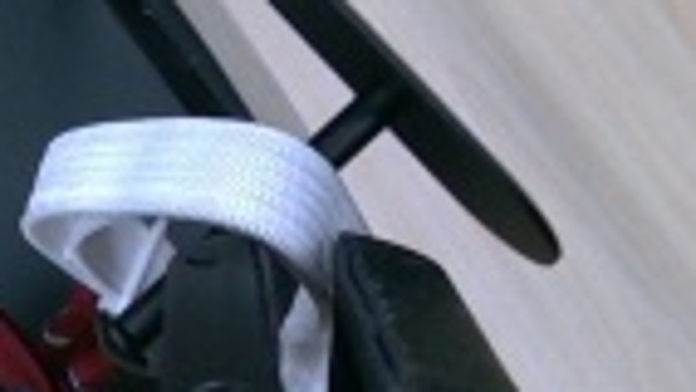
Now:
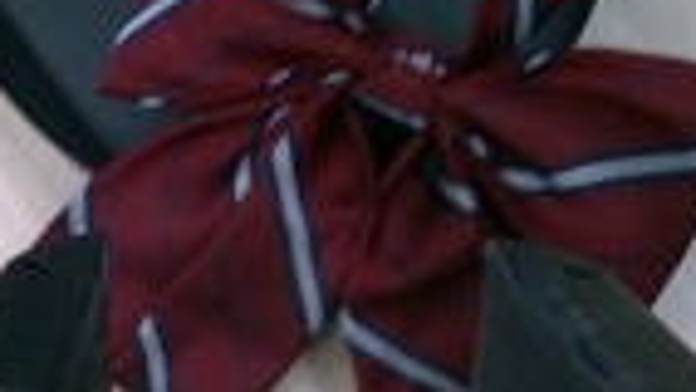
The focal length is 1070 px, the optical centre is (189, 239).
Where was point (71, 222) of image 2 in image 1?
out of view
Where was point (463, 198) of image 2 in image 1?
out of view
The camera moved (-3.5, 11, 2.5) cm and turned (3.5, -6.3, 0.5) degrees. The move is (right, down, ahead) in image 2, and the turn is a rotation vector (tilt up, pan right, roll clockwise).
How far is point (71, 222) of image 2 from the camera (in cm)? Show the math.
Same point in image 1: out of view, so can't triangulate
Estimated depth ≈ 23.7 cm
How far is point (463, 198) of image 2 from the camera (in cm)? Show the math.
Same point in image 1: out of view, so can't triangulate
Estimated depth ≈ 21.4 cm
